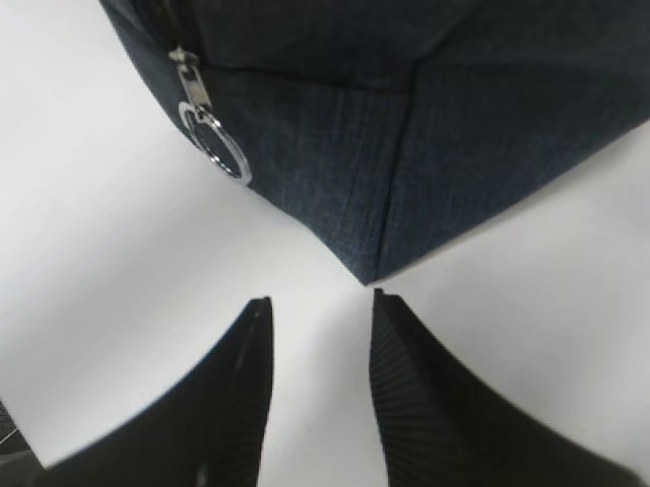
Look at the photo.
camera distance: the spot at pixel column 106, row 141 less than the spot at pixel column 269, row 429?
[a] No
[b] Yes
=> [a] No
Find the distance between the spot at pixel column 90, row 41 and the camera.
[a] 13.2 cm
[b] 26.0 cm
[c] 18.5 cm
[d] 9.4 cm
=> [b] 26.0 cm
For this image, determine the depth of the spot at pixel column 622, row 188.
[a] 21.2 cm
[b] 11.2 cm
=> [a] 21.2 cm
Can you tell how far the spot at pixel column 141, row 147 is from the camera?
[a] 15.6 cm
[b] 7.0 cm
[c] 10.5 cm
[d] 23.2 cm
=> [d] 23.2 cm
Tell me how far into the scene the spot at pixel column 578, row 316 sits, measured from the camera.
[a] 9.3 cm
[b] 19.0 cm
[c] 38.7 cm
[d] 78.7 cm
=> [b] 19.0 cm
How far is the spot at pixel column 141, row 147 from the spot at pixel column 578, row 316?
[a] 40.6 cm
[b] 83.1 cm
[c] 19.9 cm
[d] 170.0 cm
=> [c] 19.9 cm
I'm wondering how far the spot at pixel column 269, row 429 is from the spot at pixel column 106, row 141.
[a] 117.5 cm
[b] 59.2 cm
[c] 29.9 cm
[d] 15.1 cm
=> [d] 15.1 cm
